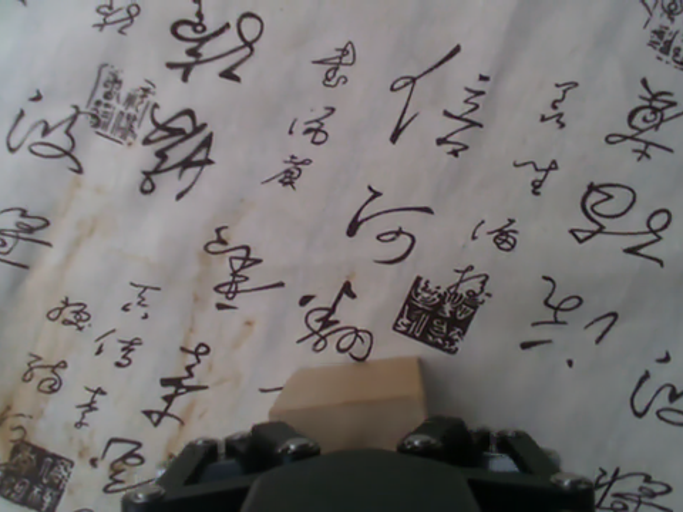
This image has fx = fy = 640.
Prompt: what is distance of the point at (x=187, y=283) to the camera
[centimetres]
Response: The depth is 28.8 cm.

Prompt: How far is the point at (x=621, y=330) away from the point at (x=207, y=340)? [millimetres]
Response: About 180 mm, straight-line.

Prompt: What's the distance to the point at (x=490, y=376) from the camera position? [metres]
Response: Depth: 0.278 m.

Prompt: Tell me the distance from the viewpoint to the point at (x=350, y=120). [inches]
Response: Roughly 10.9 in.

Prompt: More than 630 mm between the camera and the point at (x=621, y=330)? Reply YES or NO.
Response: NO.

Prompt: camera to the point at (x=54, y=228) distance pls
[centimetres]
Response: The camera is 29.3 cm from the point at (x=54, y=228).

